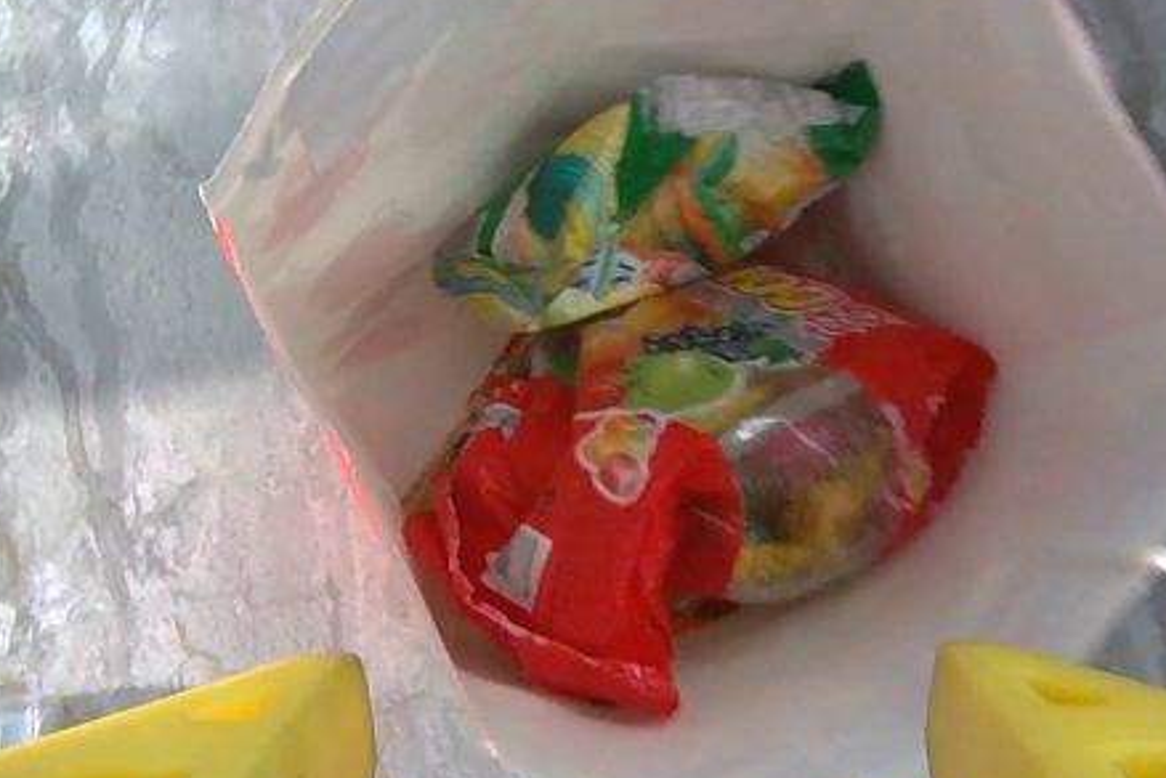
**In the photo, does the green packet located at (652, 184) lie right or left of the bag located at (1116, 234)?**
Left

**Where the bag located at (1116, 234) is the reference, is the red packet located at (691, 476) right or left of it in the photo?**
Left

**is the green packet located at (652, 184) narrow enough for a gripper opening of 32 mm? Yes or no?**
No

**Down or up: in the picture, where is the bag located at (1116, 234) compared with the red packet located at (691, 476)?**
Up

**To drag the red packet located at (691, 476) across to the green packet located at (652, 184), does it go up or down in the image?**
Up

